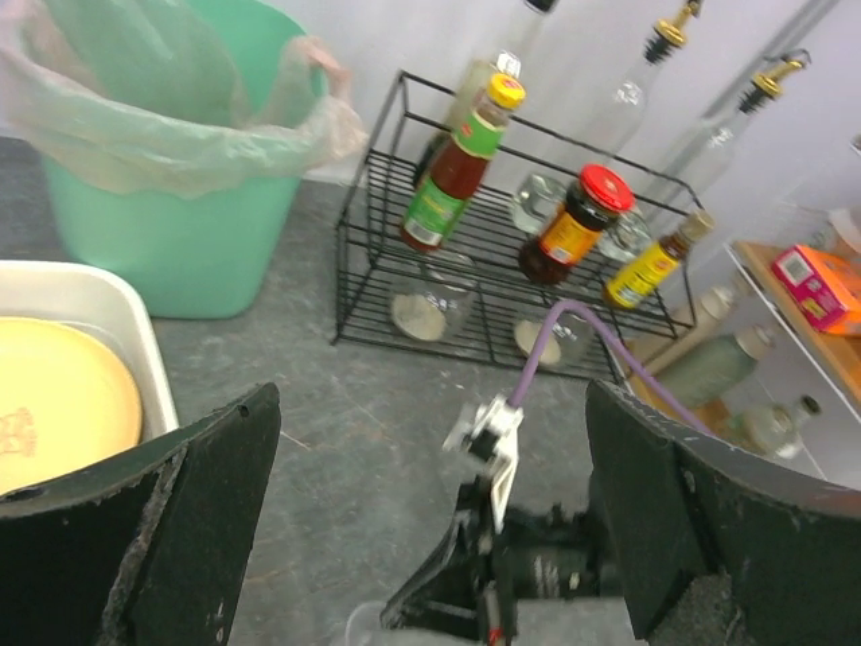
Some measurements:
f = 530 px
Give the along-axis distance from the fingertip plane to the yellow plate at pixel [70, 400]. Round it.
roughly 16cm
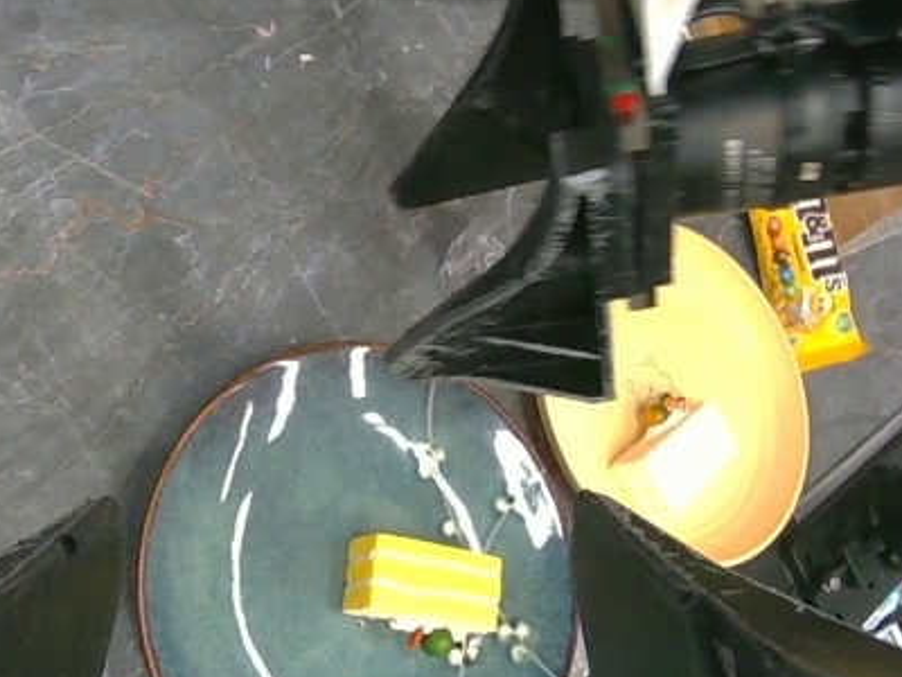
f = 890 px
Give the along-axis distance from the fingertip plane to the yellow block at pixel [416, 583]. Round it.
roughly 10cm
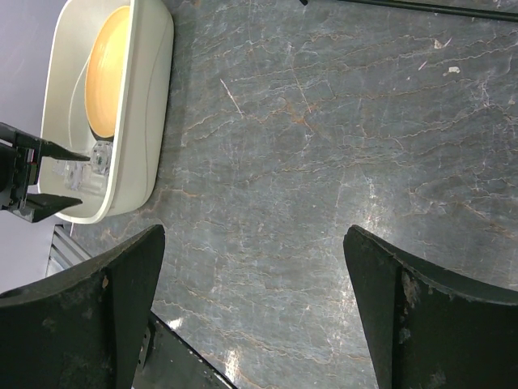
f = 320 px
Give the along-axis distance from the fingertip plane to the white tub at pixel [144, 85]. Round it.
roughly 29cm
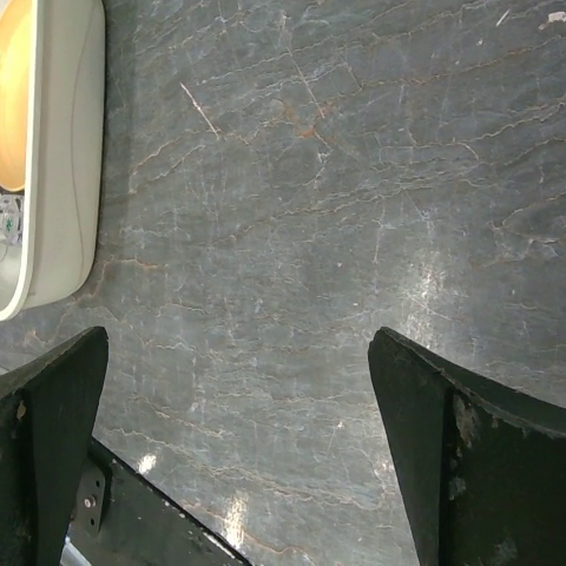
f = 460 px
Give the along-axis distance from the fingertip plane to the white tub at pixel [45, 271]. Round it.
roughly 18cm
